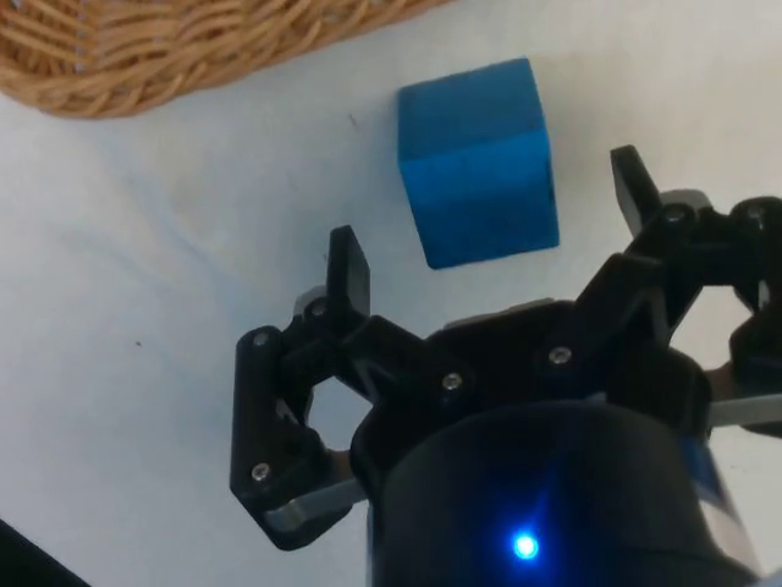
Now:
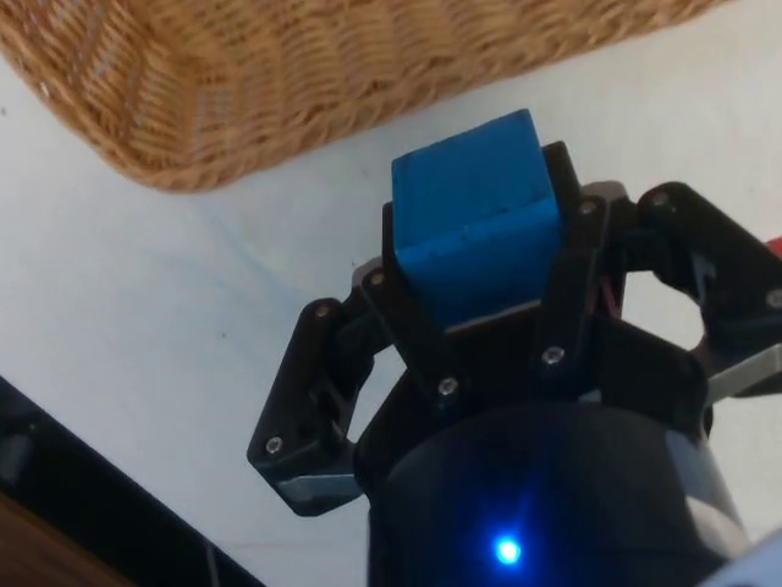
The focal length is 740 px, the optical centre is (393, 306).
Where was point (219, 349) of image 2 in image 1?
[131, 361]
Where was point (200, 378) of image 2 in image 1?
[105, 399]
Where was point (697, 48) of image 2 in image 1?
out of view
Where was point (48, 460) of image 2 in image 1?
out of view
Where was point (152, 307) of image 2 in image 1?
[39, 301]
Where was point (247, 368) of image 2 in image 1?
[169, 387]
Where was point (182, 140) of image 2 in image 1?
[86, 35]
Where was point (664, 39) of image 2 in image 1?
out of view
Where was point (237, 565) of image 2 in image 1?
out of view
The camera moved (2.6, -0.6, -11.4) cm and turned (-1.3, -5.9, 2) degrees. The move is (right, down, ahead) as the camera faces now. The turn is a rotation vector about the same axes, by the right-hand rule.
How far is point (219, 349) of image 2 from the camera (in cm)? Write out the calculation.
Match in image 1: (131, 361)
Lens distortion: small
Without the rotation = (131, 361) rotated by (1.3, 5.9, -2) degrees = (216, 350)
Disparity in x = 216 − 219 = -3 px, too small to triangulate
Depth by eye ≈ 51.0 cm
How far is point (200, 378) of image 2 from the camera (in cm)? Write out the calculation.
Match in image 1: (105, 399)
Lens distortion: small
Without the rotation = (105, 399) rotated by (1.3, 5.9, -2) degrees = (193, 387)
Disparity in y = 387 − 378 = 9 px, too small to triangulate
Depth by eye ≈ 53.4 cm
